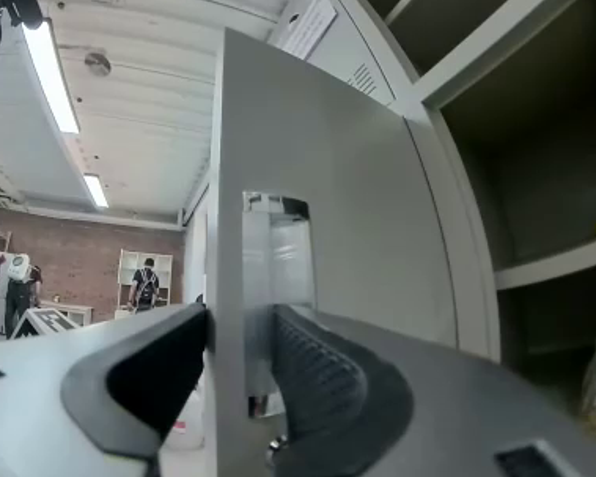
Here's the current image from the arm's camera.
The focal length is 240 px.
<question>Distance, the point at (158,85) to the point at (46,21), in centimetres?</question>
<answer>Roughly 109.6 centimetres in a straight line.</answer>
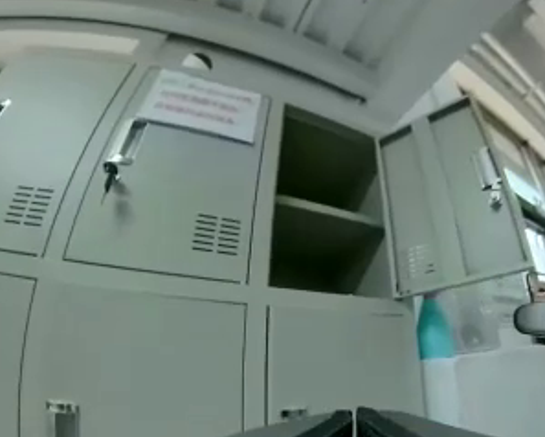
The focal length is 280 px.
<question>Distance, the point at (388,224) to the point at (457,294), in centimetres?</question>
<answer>Roughly 38.0 centimetres in a straight line.</answer>
